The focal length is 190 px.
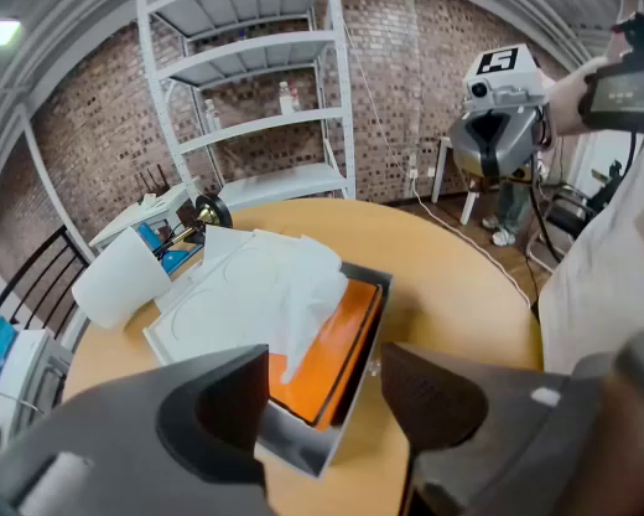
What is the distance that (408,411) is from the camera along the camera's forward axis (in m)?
0.084

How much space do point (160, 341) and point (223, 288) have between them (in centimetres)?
11.0

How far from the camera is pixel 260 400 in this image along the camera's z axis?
96 millimetres

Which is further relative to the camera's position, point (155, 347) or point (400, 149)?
point (400, 149)

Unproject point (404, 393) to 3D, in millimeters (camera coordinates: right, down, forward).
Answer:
(48, 79, 90)

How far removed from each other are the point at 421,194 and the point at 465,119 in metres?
2.094

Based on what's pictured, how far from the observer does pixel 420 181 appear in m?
1.812

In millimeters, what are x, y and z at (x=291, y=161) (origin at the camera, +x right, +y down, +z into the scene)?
(-268, -852, 1532)

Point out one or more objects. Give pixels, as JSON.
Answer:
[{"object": "box", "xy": [301, 429]}]

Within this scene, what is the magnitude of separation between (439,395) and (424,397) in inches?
0.57

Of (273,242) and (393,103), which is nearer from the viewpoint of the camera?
(273,242)

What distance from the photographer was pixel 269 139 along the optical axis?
4.486 ft

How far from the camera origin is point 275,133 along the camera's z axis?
52.93 inches

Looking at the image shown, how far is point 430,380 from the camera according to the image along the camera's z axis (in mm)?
70

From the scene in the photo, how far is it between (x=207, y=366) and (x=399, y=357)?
10.1 centimetres

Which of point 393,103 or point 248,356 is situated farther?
point 393,103

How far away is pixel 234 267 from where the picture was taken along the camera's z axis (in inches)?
10.87

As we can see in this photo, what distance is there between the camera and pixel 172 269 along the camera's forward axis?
402 mm
